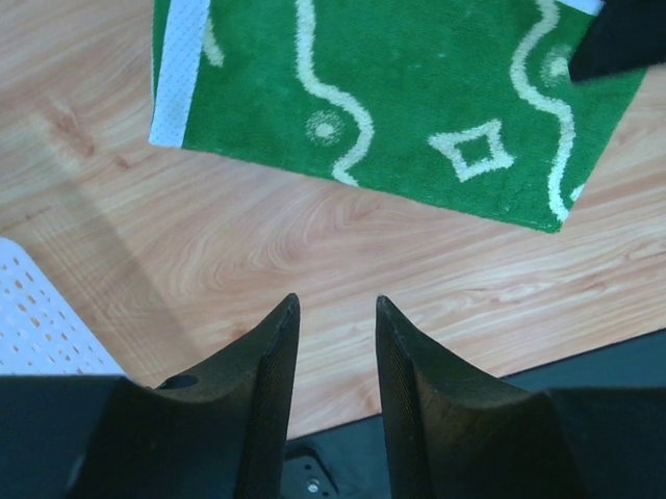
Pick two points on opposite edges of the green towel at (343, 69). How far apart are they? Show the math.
Physical size ≈ 25.3 cm
Edges: (154, 27), (613, 129)
Size in the image = √((613 − 154)² + (129 − 27)²) = 470 px
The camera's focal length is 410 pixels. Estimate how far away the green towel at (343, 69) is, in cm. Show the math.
Distance from the camera = focal length × physical size ÷ size in the image = 410 × 25.3 ÷ 470 = 22.1 cm
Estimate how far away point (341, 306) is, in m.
0.291
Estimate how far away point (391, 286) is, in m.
0.285
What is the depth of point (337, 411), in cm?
33.7
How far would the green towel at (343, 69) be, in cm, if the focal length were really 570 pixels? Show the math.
Distance from the camera = focal length × physical size ÷ size in the image = 570 × 25.3 ÷ 470 = 30.7 cm
